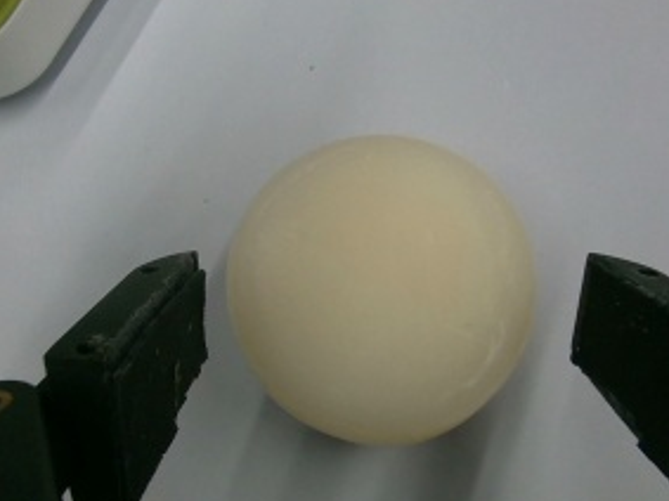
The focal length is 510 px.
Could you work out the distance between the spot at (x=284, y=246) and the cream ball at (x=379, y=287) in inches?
0.8
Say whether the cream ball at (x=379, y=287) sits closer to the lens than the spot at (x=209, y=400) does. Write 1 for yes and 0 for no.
1
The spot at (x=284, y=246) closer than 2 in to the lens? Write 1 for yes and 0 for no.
0
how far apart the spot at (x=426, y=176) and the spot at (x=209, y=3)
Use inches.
4.1
